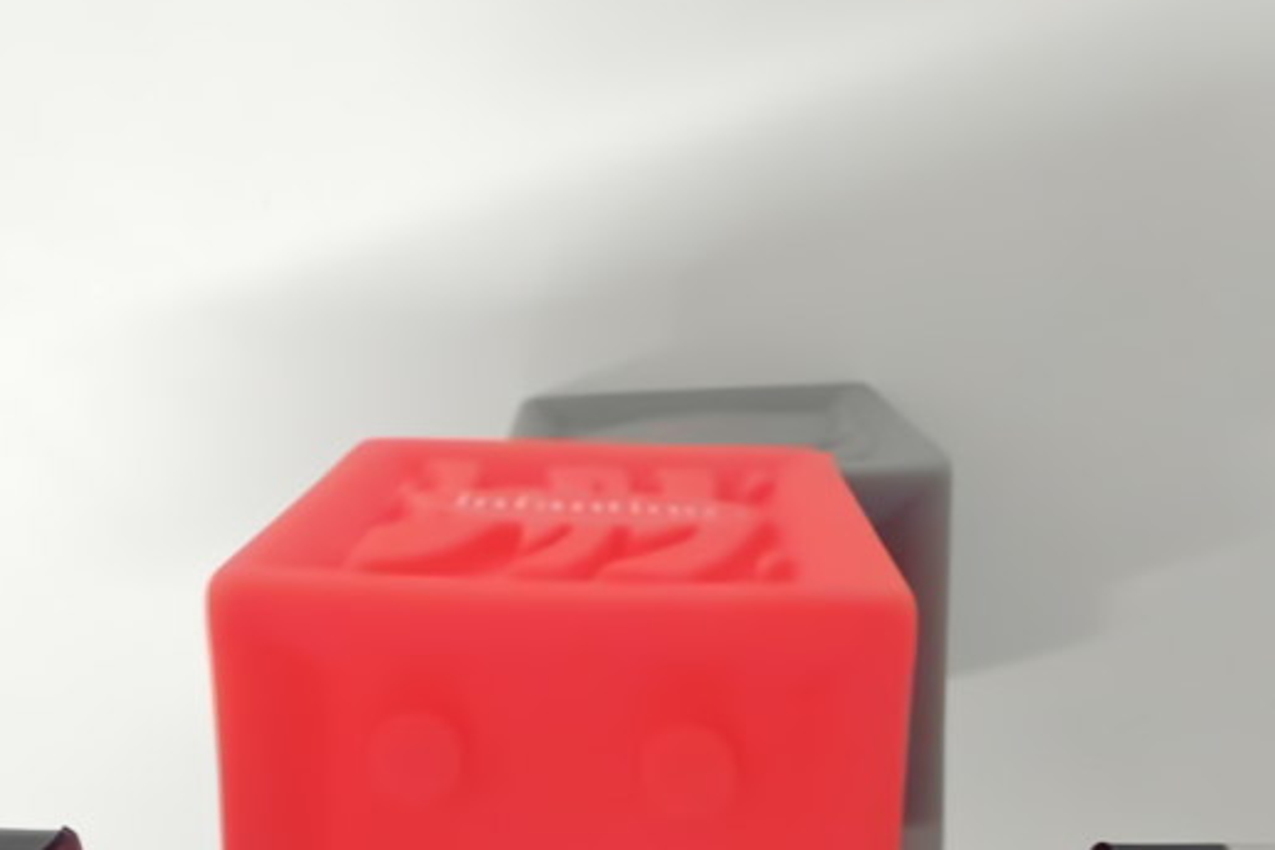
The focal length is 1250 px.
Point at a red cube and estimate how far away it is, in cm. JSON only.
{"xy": [564, 698], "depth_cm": 9.7}
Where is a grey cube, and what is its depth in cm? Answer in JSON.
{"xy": [898, 473], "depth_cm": 14.4}
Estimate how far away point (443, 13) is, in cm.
17.9
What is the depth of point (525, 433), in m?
0.191
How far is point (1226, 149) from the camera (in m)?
0.185
